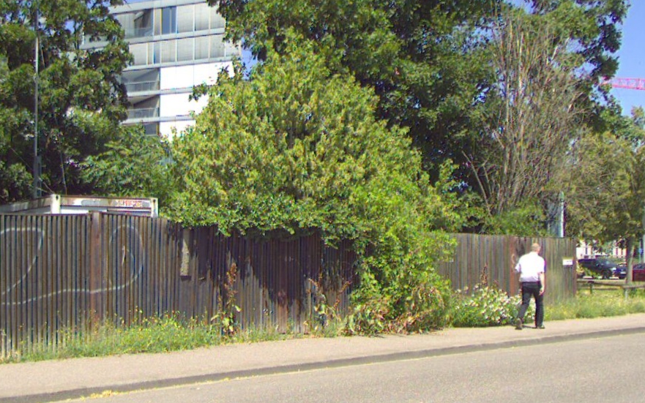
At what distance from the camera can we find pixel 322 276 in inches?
570

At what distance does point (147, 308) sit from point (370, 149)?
758 cm

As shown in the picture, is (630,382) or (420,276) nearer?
(630,382)

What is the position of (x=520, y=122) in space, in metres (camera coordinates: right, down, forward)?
(5.79, -2.26, 23.47)

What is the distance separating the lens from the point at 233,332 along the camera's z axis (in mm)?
12273

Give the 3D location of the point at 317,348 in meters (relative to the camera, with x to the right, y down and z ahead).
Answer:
(-0.09, 2.15, 11.04)

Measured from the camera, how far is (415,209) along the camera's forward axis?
1799 centimetres

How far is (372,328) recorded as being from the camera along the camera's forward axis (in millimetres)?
14158

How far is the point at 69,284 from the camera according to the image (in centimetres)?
1022

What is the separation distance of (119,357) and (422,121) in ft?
57.3

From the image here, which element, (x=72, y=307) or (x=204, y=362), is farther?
(x=72, y=307)

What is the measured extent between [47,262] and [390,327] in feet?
23.3

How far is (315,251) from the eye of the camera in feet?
47.0

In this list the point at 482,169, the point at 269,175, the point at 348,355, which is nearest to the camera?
the point at 348,355

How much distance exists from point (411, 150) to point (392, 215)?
116 inches

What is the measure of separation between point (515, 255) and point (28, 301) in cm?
1070

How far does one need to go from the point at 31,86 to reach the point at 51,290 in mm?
19783

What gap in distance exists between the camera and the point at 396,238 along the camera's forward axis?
50.5 feet

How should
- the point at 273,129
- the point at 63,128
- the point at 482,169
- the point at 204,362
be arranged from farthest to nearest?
the point at 63,128 → the point at 482,169 → the point at 273,129 → the point at 204,362

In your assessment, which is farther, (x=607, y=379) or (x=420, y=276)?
(x=420, y=276)

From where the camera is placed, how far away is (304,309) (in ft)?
45.1

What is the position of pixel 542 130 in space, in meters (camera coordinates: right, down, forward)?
(5.88, -1.83, 21.47)

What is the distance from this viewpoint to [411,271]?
15.1m
